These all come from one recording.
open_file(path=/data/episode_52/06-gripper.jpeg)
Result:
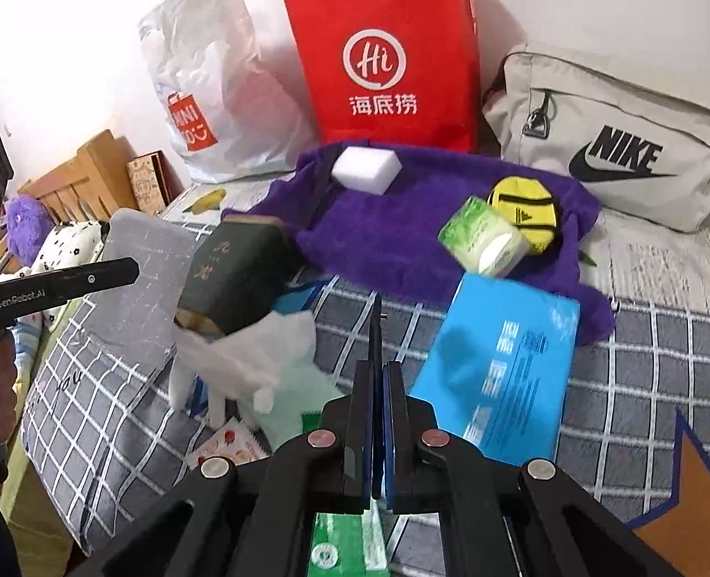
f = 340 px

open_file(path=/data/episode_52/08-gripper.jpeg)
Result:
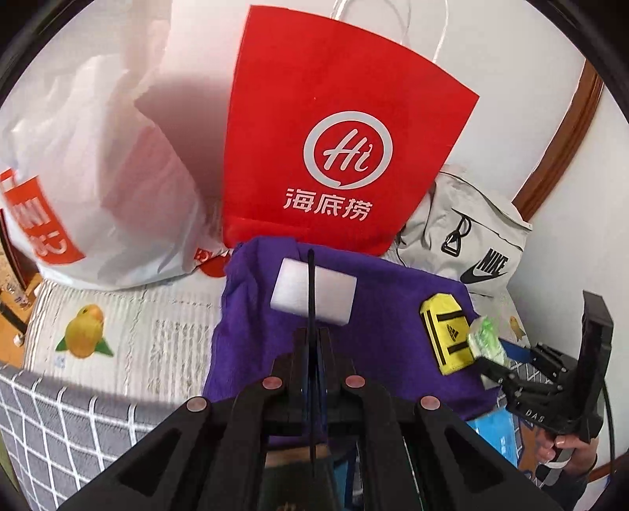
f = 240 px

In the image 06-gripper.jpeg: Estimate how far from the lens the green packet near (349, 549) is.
About 162 mm
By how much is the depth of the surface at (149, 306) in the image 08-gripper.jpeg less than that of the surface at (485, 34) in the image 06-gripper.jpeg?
152 mm
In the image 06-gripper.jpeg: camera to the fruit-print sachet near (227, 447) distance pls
About 221 mm
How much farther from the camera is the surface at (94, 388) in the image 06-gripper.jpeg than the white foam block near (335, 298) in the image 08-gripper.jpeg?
44 mm
